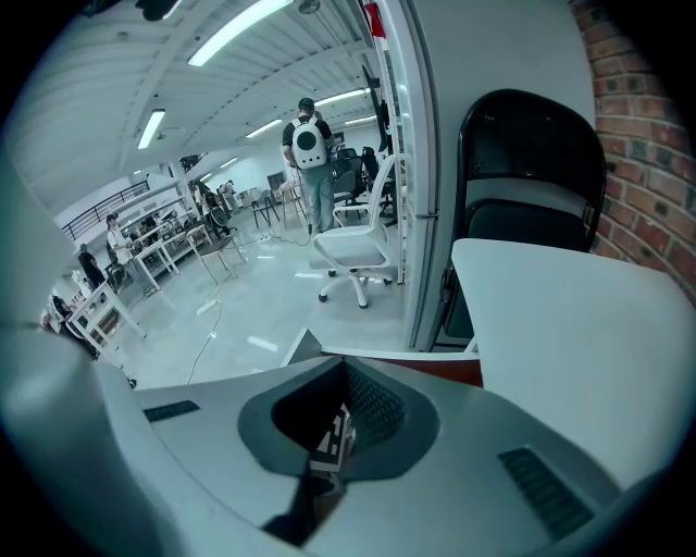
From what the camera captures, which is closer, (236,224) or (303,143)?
(303,143)

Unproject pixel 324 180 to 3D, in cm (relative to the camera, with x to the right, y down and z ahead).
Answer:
(-25.7, -109.5, 171.3)

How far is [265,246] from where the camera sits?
7.782 ft

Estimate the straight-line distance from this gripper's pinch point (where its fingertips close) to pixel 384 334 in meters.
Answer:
0.857

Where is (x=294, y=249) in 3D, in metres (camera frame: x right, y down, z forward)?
(-0.684, -0.338, 2.054)

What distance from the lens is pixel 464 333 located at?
0.415 metres

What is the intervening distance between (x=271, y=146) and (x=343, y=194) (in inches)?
112.64

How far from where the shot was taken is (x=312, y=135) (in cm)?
123.2

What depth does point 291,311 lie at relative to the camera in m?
1.177

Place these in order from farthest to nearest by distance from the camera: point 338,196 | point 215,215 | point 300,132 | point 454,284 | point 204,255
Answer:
point 215,215, point 338,196, point 204,255, point 300,132, point 454,284

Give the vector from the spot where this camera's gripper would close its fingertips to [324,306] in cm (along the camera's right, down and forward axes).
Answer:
(-15.4, 16.6, 105.1)

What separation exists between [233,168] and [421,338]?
5.467m

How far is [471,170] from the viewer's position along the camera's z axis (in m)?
0.243

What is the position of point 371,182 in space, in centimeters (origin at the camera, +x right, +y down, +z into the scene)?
(39.4, -151.9, 244.0)

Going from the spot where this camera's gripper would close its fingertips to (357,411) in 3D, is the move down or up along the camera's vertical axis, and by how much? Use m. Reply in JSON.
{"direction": "down", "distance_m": 0.032}

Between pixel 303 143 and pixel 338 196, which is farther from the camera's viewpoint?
pixel 338 196

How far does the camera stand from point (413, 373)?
7.8 centimetres

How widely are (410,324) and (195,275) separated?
3111mm

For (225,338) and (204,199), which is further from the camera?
(204,199)

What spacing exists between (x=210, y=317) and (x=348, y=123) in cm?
452.2

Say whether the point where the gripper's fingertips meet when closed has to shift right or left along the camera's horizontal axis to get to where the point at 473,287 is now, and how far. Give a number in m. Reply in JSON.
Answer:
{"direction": "right", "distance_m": 0.102}

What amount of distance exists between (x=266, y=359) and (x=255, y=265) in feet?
4.544

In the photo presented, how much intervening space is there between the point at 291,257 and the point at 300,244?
330mm

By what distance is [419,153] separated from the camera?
0.288 m

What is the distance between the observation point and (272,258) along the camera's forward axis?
6.502 feet

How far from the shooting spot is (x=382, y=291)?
116.3cm

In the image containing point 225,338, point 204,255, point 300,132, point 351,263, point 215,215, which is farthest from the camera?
point 215,215
